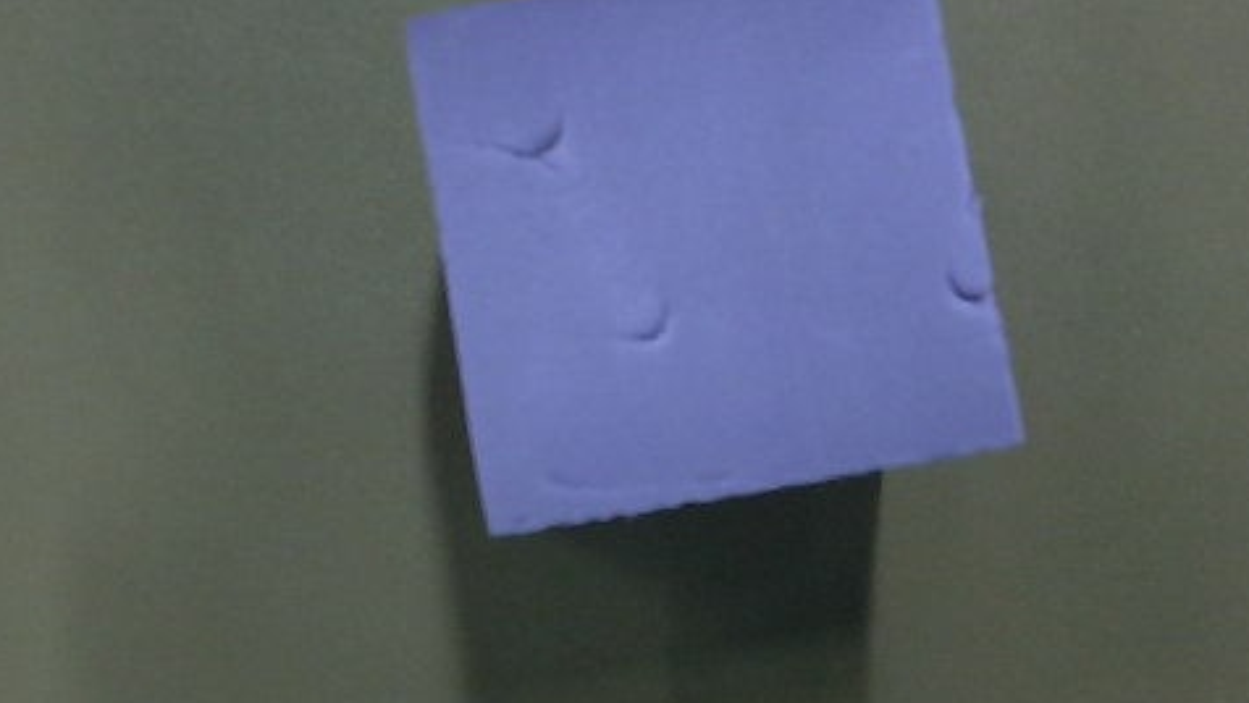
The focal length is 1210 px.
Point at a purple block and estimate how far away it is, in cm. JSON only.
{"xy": [717, 258], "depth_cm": 13.6}
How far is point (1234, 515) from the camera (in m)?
0.196
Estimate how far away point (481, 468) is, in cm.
13.5
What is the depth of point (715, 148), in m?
0.137
